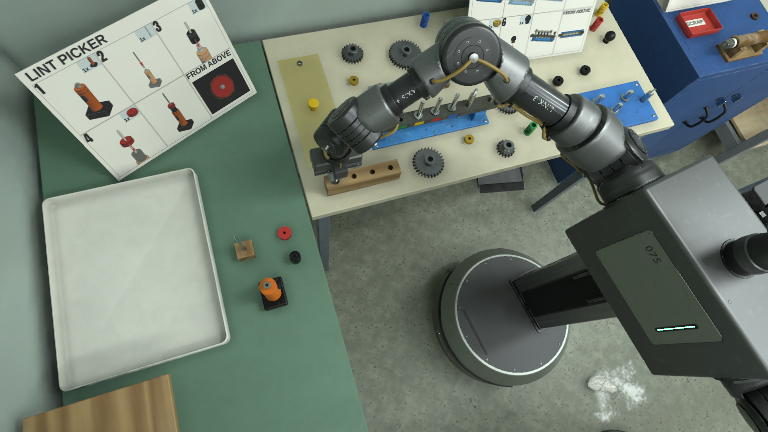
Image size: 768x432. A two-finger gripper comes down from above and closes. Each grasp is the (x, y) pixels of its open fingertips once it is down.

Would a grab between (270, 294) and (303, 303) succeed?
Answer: No

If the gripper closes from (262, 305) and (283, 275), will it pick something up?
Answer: Yes

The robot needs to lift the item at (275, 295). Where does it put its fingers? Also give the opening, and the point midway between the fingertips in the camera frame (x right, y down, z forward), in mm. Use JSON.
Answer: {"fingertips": [[251, 295], [287, 284]], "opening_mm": 78, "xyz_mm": [-248, 160, 930]}

